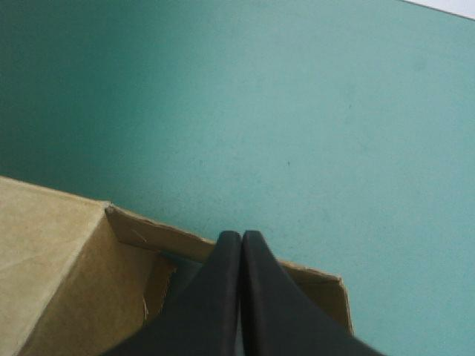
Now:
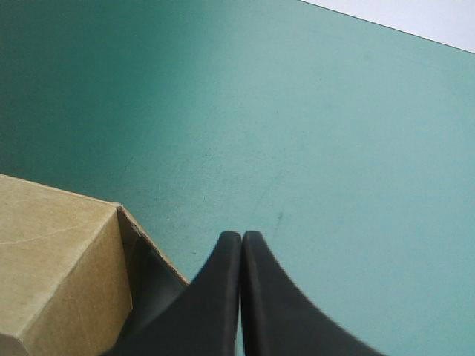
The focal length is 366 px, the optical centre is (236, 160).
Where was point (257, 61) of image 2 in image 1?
[257, 83]
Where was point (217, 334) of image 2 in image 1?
on the gripper
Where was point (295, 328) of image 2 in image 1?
on the gripper
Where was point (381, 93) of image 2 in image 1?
[437, 120]
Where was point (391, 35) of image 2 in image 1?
[453, 21]
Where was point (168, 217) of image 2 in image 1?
hidden
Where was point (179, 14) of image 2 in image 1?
[142, 14]
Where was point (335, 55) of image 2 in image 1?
[370, 63]
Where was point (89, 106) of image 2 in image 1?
[23, 176]
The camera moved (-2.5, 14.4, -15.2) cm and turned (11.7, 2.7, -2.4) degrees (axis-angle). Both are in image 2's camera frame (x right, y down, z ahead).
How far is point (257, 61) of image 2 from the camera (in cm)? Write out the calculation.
Match in image 1: (257, 83)
Lens distortion: small
With the camera's turn undone = (257, 83) rotated by (-11.7, -2.7, 2.4) degrees = (241, 159)
Shift in y = 159 − 61 = 98 px
Pixels from centre = 159 − 160 = -1 px
Depth = (focal length × move down − pixels from centre × move ahead) / shift = (366 × 14.4 − (-1) × (-15.2)) / 98 = (5270.4 − 15.2) / 98 = 5255.2 / 98 = 53.6 cm
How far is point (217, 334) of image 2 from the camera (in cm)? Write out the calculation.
Match in image 1: it moves with the camera, so can't triangulate
Estimated depth ≈ 6.5 cm
